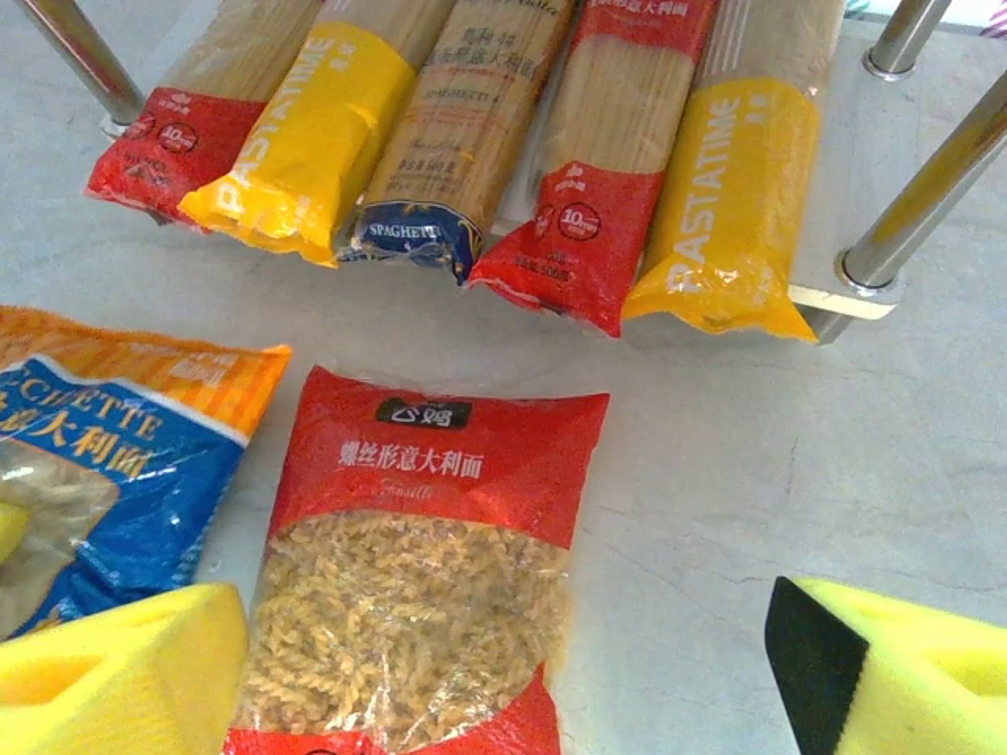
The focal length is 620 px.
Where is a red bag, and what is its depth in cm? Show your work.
Location: (433, 537)
Opposite edges: (264, 553), (568, 595)
Apparent size = √((568 − 264)² + (595 − 553)²) = 307 px
True size ≈ 15.7 cm
Distance = focal length × true size / apparent size = 620 × 15.7 / 307 = 31.7 cm
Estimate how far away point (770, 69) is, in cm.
33.9
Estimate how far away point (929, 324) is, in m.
0.38
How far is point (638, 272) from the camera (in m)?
0.30
